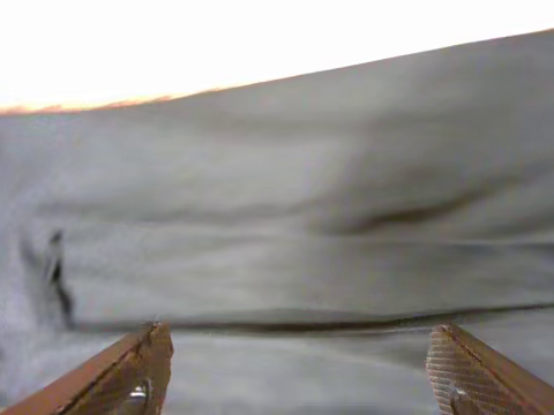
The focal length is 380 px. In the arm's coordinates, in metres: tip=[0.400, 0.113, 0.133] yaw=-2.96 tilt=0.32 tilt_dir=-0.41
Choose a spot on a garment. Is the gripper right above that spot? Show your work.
Garment: pixel (432, 183)
Spot straight below the gripper: (363, 208)
Error right in the image ≈ 0.038 m
Error up in the image ≈ 0.017 m
Image right, in the arm's axes = (cos(yaw), sin(yaw)) = (cos(-2.96), sin(-2.96)) = (-0.984, -0.181)
Image up, in the arm's axes = (-sin(yaw), cos(yaw)) = (0.181, -0.984)
Move = error right × image right + error up × image up = 0.038 × (-0.984, -0.181) + 0.017 × (0.181, -0.984) = (-0.034, -0.024) m
Target = tip + move = (0.400, 0.113) + (-0.034, -0.024) = (0.366, 0.089) m
Length of the move = √((-0.034)² + (-0.024)²) = 0.042 m
Lined up (within 0.02 m)? 0.042 ≥ 0.02, so no
